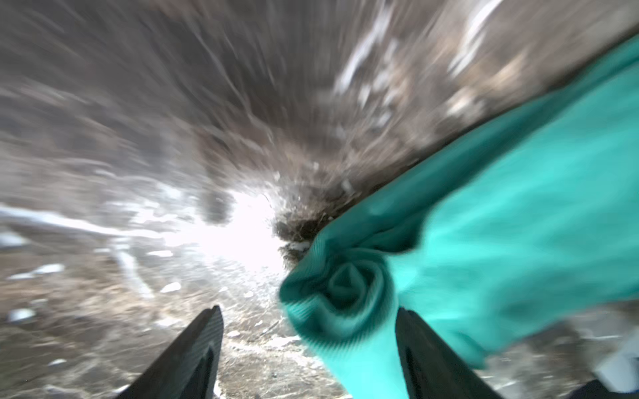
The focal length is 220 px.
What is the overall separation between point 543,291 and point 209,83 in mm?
291

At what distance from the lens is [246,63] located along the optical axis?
0.334 ft

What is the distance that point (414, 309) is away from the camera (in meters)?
0.17

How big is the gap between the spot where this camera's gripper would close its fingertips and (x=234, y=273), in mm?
68

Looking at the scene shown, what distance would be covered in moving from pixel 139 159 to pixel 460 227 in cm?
19.2

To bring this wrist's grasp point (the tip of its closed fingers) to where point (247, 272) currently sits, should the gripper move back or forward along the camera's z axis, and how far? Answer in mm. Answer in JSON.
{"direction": "forward", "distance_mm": 46}

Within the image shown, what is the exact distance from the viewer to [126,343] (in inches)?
5.43

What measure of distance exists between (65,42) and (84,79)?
0.48 inches

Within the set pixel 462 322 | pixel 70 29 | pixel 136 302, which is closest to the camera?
pixel 70 29

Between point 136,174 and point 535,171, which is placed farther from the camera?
point 535,171

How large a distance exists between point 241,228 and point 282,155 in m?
0.05

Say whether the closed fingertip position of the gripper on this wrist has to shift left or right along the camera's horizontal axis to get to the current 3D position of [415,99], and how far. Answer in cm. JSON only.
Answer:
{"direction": "right", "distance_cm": 5.8}

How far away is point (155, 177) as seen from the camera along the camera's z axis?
0.11 m

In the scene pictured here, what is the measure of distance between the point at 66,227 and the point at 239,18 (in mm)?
122

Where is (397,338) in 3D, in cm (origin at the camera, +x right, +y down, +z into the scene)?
(3.4, 5.6, 9.3)

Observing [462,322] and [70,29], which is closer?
[70,29]

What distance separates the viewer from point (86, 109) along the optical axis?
3.66 inches

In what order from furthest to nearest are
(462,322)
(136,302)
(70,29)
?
1. (462,322)
2. (136,302)
3. (70,29)

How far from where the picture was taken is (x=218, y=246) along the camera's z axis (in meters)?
0.13

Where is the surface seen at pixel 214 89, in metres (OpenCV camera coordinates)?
(-0.046, -0.045, 0.102)

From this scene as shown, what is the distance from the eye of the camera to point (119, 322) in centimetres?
13.2

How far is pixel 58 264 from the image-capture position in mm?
112

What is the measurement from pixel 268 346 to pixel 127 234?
0.399 feet

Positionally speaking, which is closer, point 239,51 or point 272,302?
point 239,51

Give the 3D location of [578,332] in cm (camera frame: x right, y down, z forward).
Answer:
(38.4, 18.8, 32.6)

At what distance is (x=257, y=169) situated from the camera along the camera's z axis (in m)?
0.12

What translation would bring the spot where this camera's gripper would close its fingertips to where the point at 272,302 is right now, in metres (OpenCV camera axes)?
(-0.030, 0.020, 0.061)
